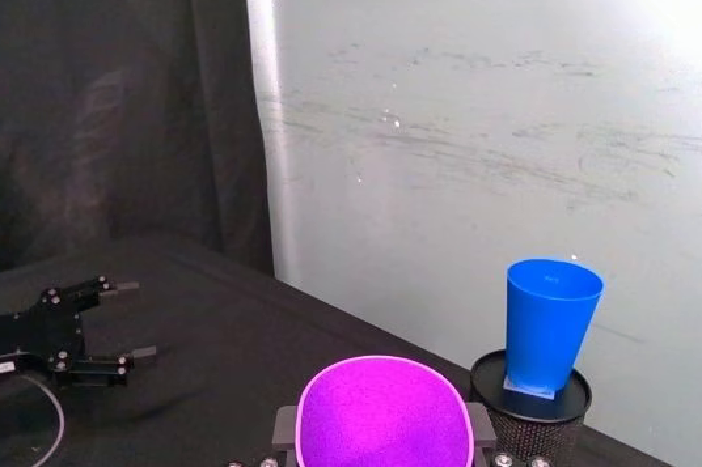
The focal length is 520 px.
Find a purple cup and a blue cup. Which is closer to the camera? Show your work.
Purple cup: at (384, 429), depth ≈ 17.1 cm
Blue cup: at (537, 318), depth ≈ 33.9 cm
Depths: 17.1 < 33.9
Closer: purple cup
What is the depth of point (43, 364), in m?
0.39
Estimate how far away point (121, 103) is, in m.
0.82
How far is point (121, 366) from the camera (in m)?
0.40
